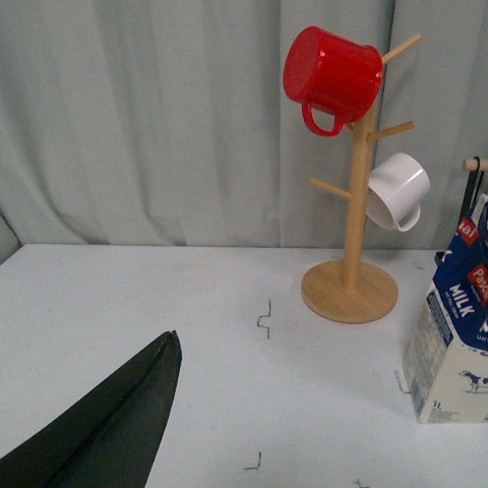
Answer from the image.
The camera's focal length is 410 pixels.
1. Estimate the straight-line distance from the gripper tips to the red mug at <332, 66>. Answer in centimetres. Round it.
It measures 30 cm.
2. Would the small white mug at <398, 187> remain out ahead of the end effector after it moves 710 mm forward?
no
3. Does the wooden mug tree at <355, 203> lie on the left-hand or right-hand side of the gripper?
I'd say right.
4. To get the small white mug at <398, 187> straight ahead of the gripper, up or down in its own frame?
Go down.
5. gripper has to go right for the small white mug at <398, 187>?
yes
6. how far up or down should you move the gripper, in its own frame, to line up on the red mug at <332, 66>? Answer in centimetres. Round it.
The TCP, moving up or down in the gripper's own frame to center on the red mug at <332, 66>, needs to go 3 cm up.
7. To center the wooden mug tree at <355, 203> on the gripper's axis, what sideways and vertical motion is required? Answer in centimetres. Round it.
It's 5 cm right and 11 cm down in the gripper's frame.
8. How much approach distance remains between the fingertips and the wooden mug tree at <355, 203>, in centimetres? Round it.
Around 34 cm forward.
